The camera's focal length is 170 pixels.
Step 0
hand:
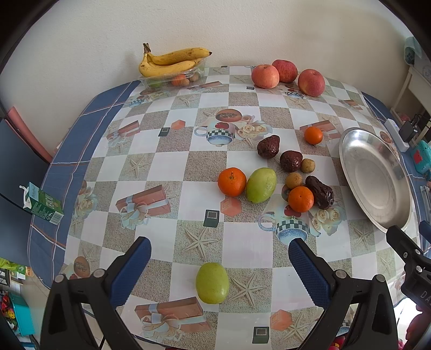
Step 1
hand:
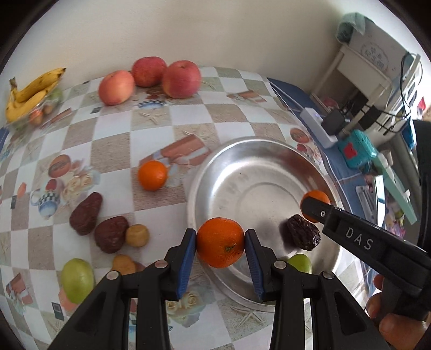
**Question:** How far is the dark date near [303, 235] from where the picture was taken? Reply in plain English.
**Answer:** In camera coordinates, the dark date near [303, 235] has a depth of 18.6 cm.

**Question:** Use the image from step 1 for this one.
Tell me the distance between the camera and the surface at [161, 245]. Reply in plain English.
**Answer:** The surface at [161, 245] is at a depth of 16.6 cm.

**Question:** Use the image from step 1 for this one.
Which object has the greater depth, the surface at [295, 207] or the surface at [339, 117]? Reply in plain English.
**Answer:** Of the surface at [295, 207] and the surface at [339, 117], the more distant from the viewpoint is the surface at [339, 117].

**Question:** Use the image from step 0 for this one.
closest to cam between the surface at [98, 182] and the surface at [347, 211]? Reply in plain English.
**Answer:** Of the surface at [98, 182] and the surface at [347, 211], the camera is closer to the surface at [347, 211].

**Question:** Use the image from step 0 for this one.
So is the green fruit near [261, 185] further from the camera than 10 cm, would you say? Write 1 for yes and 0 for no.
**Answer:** 1

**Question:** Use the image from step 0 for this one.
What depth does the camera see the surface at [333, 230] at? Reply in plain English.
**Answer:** The range from the camera to the surface at [333, 230] is 19.7 cm.

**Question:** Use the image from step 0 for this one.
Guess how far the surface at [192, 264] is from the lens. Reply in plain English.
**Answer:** The surface at [192, 264] lies at roughly 19.7 cm from the camera.

